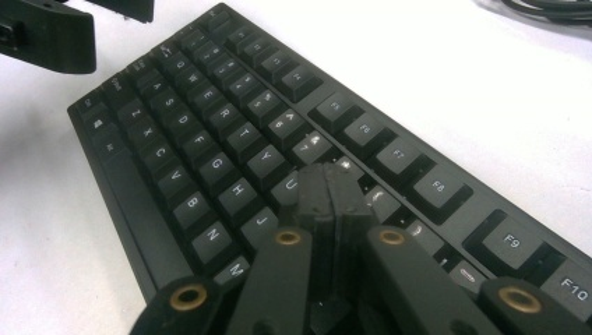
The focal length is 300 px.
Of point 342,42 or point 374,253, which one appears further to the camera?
point 342,42

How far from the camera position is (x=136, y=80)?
0.187 metres

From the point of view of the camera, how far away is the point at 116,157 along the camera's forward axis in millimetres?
158

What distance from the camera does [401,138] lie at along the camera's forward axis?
0.124 meters

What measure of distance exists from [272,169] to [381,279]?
0.080 m

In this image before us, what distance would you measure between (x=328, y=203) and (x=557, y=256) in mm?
75

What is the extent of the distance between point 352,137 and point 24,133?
23.1 centimetres

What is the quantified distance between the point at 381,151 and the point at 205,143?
0.082 metres

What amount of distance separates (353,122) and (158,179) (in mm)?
95

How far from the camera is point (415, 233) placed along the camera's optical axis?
10.4cm

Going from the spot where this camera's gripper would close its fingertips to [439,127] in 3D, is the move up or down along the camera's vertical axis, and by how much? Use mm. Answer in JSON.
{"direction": "up", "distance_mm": 26}

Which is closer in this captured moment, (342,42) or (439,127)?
(439,127)

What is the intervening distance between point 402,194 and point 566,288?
0.053 metres

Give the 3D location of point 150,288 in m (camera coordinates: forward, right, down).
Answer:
(0.122, -0.059, 0.049)

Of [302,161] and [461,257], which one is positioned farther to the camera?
[302,161]

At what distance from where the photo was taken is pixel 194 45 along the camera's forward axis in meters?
0.190

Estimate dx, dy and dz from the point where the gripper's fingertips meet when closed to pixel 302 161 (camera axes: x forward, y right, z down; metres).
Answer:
(0.017, -0.006, -0.009)

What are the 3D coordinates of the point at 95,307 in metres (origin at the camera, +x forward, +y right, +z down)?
(0.138, -0.091, 0.064)

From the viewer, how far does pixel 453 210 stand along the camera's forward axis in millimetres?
108

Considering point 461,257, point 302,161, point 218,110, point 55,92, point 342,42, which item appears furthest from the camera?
point 55,92

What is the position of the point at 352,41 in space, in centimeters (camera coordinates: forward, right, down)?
(19.4, 3.7, -8.1)

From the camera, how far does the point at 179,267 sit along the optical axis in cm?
12.0

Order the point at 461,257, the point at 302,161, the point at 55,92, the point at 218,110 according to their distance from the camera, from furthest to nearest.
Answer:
the point at 55,92 → the point at 218,110 → the point at 302,161 → the point at 461,257

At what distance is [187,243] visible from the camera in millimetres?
127

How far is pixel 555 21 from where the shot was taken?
0.544 feet

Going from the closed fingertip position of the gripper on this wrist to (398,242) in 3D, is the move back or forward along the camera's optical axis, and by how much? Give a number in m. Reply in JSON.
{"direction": "back", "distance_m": 0.047}

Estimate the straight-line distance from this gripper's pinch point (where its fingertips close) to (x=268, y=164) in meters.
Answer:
0.030
